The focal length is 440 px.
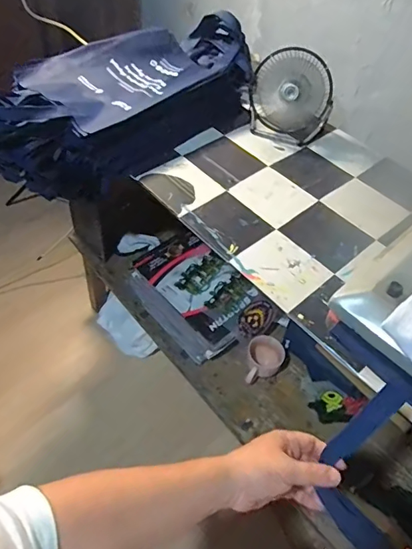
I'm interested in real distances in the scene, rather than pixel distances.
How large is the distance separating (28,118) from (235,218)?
435mm

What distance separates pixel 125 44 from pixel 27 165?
0.43 metres

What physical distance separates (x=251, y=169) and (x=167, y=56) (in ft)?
1.34

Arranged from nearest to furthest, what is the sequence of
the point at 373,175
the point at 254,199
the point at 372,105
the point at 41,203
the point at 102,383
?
the point at 254,199 < the point at 373,175 < the point at 372,105 < the point at 102,383 < the point at 41,203

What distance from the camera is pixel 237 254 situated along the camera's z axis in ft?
2.64

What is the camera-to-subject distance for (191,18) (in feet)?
4.58

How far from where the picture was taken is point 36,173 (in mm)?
947

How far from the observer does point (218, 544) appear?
122.7cm

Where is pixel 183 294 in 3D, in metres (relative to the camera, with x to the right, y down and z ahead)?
(-0.060, 0.052, 1.187)

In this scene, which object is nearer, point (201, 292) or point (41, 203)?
point (201, 292)

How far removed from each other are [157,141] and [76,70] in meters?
0.26

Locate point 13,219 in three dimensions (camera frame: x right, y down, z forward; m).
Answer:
(-0.818, -0.234, 1.867)

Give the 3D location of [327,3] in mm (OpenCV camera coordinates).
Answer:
(293, -655, 1043)

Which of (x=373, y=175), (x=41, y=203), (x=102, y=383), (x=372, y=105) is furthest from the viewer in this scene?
(x=41, y=203)

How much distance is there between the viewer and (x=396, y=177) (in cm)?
98.8

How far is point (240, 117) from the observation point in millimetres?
1153

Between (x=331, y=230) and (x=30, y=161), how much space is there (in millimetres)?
630

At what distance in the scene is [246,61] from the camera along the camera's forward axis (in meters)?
1.13

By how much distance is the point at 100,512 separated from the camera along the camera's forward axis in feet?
1.24

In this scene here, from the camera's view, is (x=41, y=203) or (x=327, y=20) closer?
(x=327, y=20)

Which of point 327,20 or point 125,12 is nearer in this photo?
point 327,20

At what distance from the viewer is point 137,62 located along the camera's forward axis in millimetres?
1093

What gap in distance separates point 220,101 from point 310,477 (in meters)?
0.90
